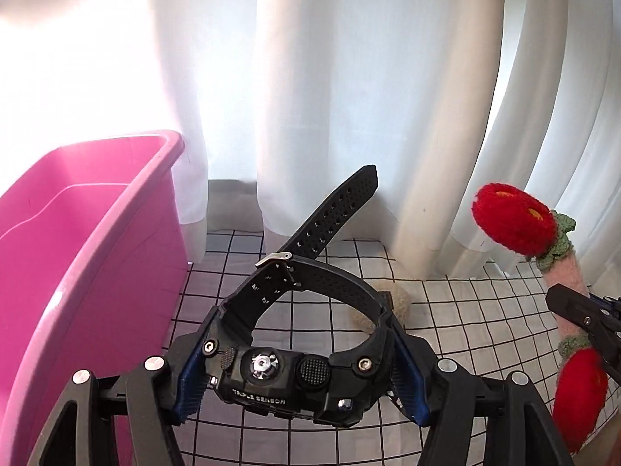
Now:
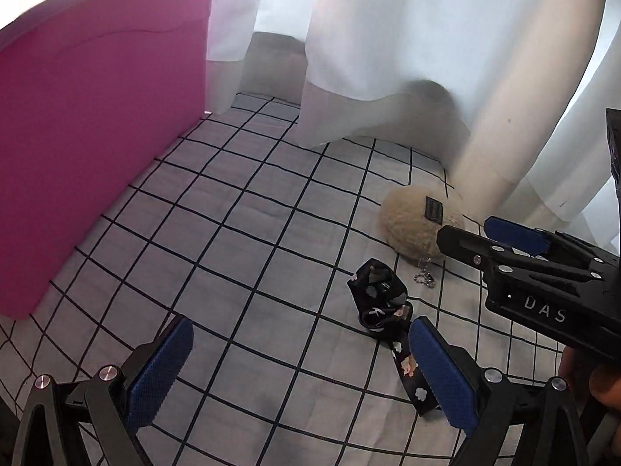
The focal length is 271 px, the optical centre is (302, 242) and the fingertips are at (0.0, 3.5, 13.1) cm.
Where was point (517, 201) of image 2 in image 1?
[445, 254]
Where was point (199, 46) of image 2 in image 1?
[174, 224]
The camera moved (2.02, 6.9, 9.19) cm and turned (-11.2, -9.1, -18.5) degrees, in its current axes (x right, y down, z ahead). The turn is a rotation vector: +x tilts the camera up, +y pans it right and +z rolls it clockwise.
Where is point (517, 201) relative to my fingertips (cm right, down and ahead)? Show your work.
In image 1: (445, 254)
Lens distortion: too large to triangulate
Estimated depth ≈ 22.5 cm
Right of the camera ≈ 23.6 cm
Down from the camera ≈ -4.5 cm
From the fingertips = (right, down, depth) - fingertips = (23.6, -4.5, 22.5) - (0.0, 3.5, 13.1) = (23.6, -8.0, 9.4) cm
If I closed now, would that point be between the fingertips? no
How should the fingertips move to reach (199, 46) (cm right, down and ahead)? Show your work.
In image 1: (174, 224)
Lens distortion: too large to triangulate
Estimated depth ≈ 18.8 cm
Right of the camera ≈ -9.5 cm
Down from the camera ≈ -18.0 cm
From the fingertips = (right, down, depth) - fingertips = (-9.5, -18.0, 18.8) - (0.0, 3.5, 13.1) = (-9.5, -21.5, 5.7) cm
If I closed now, would that point be between the fingertips? no
